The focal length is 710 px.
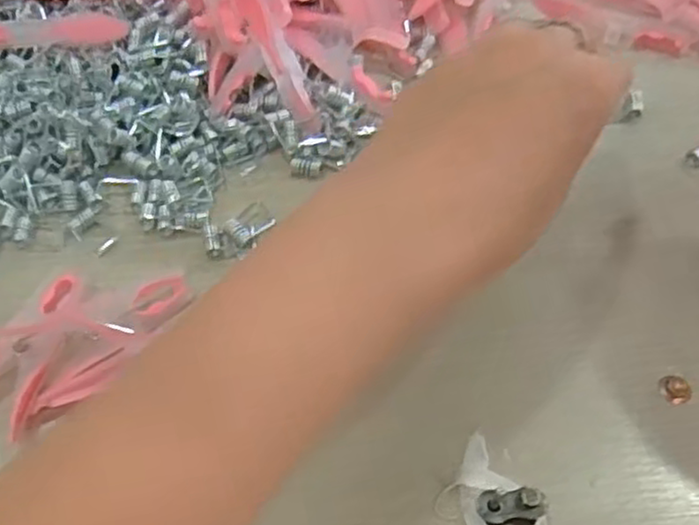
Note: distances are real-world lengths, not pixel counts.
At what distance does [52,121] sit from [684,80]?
1.001 feet

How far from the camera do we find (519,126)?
0.745ft

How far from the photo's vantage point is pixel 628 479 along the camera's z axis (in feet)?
0.865

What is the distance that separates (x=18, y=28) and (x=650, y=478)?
1.113 feet

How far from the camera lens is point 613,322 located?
0.303 meters

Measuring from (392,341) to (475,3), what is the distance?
0.832 ft

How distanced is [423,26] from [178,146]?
0.146 meters

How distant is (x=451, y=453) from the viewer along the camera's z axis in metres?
0.265

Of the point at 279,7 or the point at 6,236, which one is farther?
the point at 279,7

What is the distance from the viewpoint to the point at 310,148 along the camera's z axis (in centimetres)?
34.0

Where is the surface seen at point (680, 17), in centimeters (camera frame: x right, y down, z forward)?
(15.9, -11.7, 39.1)

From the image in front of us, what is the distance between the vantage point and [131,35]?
354mm

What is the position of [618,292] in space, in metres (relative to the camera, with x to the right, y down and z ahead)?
(0.110, 0.014, 0.312)

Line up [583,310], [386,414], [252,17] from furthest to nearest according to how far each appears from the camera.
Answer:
[252,17], [583,310], [386,414]

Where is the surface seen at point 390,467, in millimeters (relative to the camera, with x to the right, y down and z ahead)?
(15, 77, 260)

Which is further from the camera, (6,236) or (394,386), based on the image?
(6,236)

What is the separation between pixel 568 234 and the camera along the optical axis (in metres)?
0.326

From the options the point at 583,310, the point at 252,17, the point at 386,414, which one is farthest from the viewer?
the point at 252,17

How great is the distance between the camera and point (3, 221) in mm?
309

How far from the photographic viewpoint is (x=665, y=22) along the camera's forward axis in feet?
1.282

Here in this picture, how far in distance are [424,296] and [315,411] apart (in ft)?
0.149

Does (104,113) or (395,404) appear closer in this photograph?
(395,404)

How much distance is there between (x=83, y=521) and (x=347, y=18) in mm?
281
